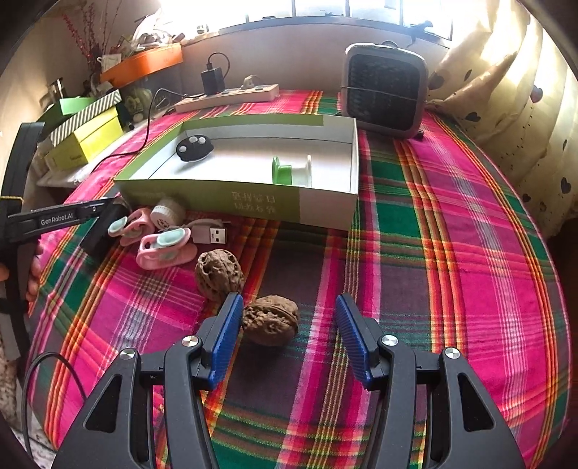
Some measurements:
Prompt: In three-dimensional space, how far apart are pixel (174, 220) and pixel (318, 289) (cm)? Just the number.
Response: 12

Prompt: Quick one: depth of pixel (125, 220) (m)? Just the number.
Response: 0.15

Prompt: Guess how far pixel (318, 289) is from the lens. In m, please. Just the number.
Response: 0.13

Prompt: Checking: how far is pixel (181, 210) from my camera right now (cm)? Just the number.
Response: 17

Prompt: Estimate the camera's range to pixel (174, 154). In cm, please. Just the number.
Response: 27

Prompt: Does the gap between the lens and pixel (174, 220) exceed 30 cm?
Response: no

